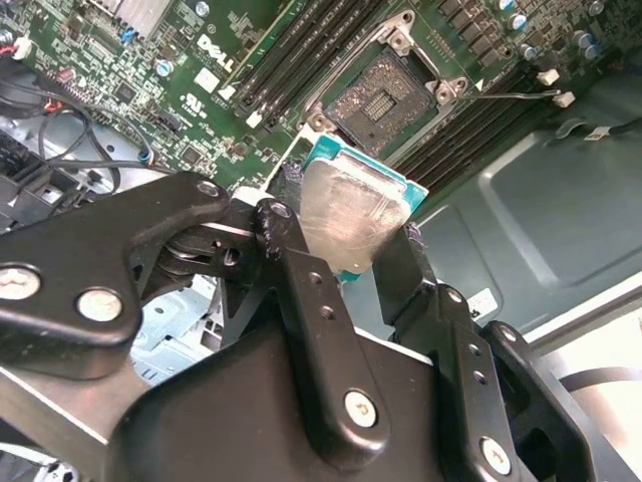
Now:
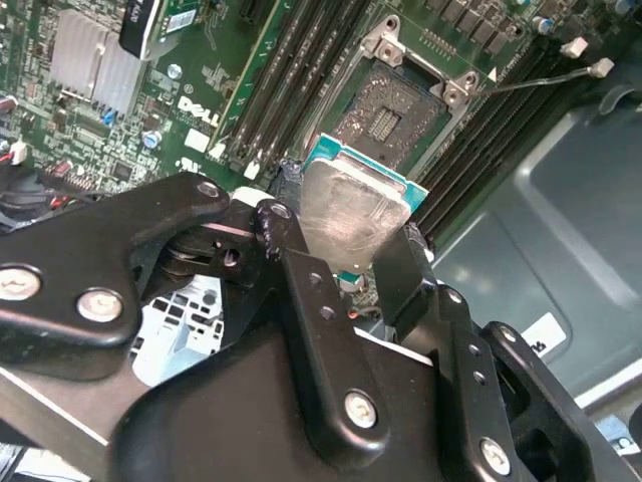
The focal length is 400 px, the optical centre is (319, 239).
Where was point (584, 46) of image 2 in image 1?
[556, 77]
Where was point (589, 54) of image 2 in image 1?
[558, 85]
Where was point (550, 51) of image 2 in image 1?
[529, 75]
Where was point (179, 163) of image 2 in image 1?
[183, 98]
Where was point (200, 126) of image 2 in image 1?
[213, 67]
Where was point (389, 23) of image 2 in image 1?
[405, 16]
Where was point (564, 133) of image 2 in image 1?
[525, 149]
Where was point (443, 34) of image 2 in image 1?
[448, 38]
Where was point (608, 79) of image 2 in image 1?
[568, 111]
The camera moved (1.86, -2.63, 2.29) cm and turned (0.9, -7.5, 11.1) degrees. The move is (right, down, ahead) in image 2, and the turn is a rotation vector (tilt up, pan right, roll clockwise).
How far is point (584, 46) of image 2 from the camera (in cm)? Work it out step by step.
Match in image 1: (556, 77)
Lens distortion: small
Without the rotation = (556, 77) rotated by (-0.9, 7.5, -11.1) degrees = (591, 19)
Shift in y = 19 − 46 = -27 px
Pixels from centre = 19 − 239 = -220 px
Depth = (focal length × move down − pixels from centre × move ahead) / shift = (400 × (-2.63) − (-220) × 2.29) / (-27) = (-1052 − (-503.8)) / (-27) = -548.2 / (-27) = 20.3 cm
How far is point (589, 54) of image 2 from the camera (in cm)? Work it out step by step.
Match in image 1: (558, 85)
Lens distortion: small
Without the rotation = (558, 85) rotated by (-0.9, 7.5, -11.1) degrees = (595, 27)
Shift in y = 27 − 54 = -27 px
Pixels from centre = 27 − 239 = -212 px
Depth = (focal length × move down − pixels from centre × move ahead) / shift = (400 × (-2.63) − (-212) × 2.29) / (-27) = (-1052 − (-485.48)) / (-27) = -566.52 / (-27) = 21.0 cm
